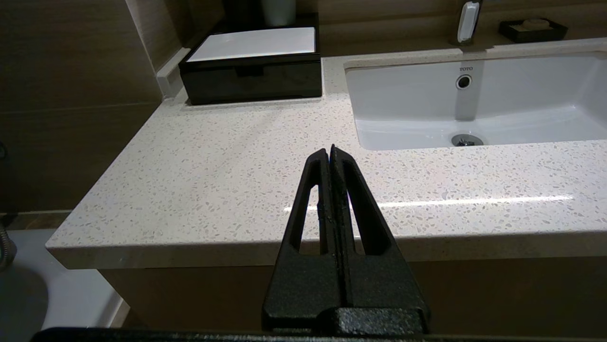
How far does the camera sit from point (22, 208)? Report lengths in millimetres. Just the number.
723

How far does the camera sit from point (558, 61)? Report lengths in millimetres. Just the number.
573

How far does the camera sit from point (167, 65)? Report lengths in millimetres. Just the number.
527

